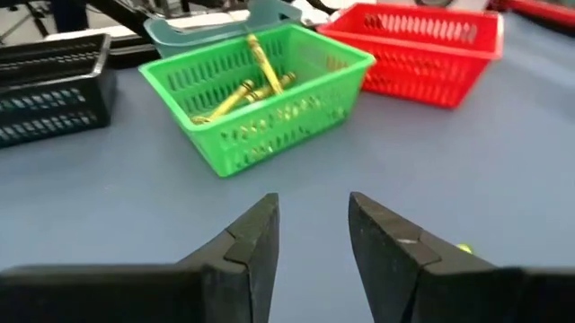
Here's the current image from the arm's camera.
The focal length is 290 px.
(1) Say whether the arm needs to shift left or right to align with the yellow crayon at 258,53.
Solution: Left.
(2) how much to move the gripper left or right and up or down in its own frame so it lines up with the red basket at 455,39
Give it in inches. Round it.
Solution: Right: 7 in, up: 3 in.
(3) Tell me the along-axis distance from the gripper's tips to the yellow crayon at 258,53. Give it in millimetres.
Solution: About 184 mm.
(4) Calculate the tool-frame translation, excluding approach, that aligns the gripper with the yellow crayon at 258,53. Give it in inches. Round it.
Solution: Left: 1 in, up: 2 in.
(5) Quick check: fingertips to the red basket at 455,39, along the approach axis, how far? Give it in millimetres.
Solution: About 240 mm.
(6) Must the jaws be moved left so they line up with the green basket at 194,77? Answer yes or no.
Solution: Yes.
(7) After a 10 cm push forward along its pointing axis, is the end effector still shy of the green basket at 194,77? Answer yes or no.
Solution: Yes.
